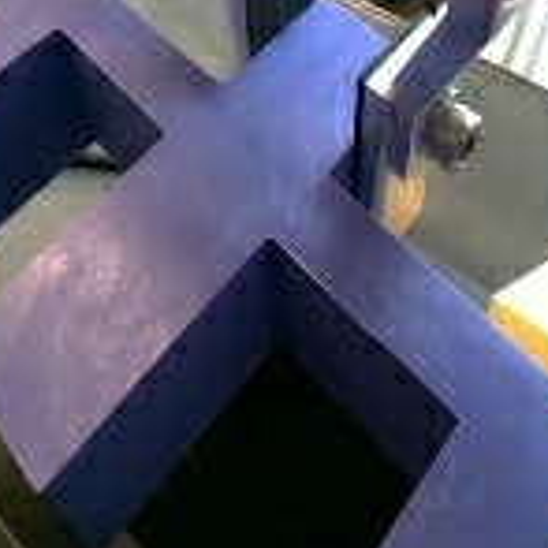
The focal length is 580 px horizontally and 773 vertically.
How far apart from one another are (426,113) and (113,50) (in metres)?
0.07

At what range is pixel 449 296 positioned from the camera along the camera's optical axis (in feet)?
0.34

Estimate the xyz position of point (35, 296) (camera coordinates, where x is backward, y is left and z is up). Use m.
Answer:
(-0.109, 0.044, -0.003)

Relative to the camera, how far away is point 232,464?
0.508 feet

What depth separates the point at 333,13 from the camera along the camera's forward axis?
140 millimetres

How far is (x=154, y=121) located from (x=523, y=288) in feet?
0.70

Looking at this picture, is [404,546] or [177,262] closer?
[404,546]

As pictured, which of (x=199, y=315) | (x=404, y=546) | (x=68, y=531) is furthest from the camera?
(x=68, y=531)

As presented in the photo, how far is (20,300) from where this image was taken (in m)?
0.11

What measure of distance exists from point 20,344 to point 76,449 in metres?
0.02

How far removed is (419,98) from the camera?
0.355ft

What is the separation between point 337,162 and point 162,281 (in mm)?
40

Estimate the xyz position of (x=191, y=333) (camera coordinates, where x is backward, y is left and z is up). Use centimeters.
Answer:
(-10.7, 1.5, -0.8)

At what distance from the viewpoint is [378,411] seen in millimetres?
112

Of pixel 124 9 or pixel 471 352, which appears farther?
pixel 124 9

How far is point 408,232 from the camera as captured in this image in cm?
56.3

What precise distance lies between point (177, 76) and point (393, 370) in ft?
0.23

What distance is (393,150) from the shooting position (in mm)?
118

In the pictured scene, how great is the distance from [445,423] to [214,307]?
4.4 centimetres

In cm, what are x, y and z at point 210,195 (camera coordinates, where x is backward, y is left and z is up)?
(-11.7, 1.2, 1.2)

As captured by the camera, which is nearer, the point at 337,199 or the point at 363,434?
the point at 337,199

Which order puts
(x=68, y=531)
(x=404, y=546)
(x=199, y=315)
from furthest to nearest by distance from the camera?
(x=68, y=531)
(x=199, y=315)
(x=404, y=546)

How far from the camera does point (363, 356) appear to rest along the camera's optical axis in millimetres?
106
